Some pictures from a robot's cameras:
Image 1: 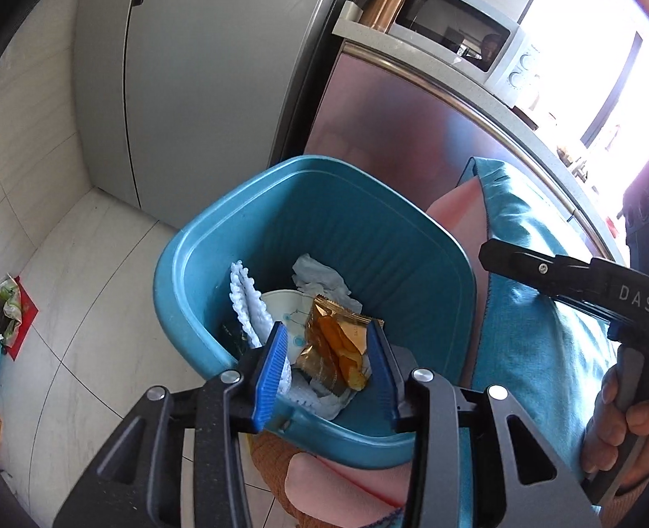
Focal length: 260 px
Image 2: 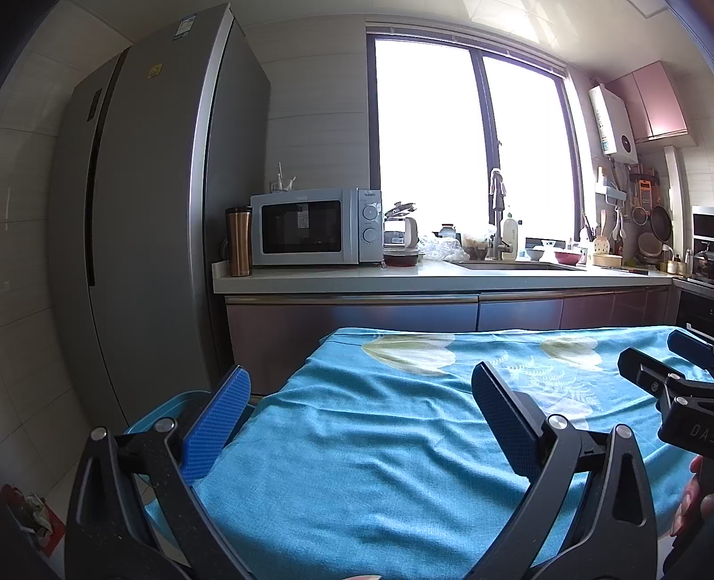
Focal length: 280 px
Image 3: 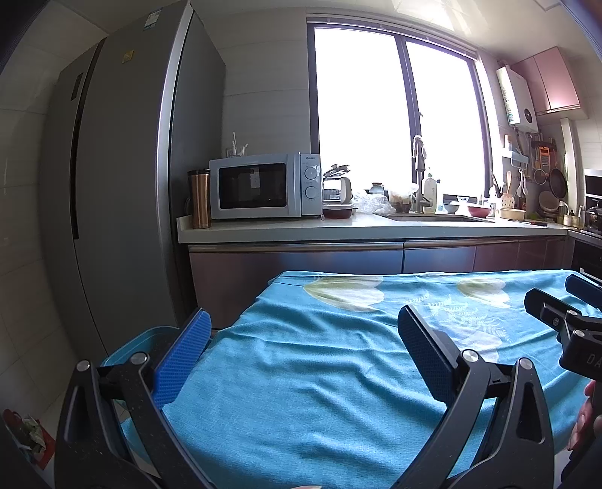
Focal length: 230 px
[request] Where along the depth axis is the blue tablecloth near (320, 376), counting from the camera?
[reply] 214 millimeters
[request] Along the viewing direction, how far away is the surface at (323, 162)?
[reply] 1303 millimeters
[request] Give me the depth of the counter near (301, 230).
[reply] 691 millimeters
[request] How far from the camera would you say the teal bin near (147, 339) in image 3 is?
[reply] 336 millimeters
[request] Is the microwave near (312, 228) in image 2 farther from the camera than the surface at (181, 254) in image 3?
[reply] yes
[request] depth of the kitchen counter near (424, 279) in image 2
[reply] 704 millimeters
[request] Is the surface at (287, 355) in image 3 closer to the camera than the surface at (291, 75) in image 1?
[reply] yes
